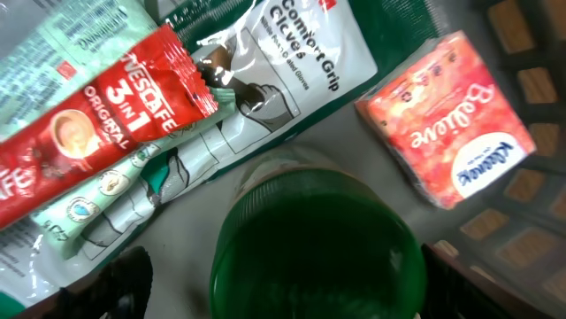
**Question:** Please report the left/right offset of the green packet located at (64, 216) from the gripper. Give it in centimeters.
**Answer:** 9.2 centimeters to the left

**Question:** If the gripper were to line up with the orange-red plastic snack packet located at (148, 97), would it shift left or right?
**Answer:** Left

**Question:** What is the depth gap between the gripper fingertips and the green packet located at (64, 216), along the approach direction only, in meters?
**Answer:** 0.026 meters

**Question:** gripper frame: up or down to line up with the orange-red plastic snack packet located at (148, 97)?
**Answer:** Up

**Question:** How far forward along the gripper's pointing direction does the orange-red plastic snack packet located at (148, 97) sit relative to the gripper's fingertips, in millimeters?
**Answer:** 31 millimeters

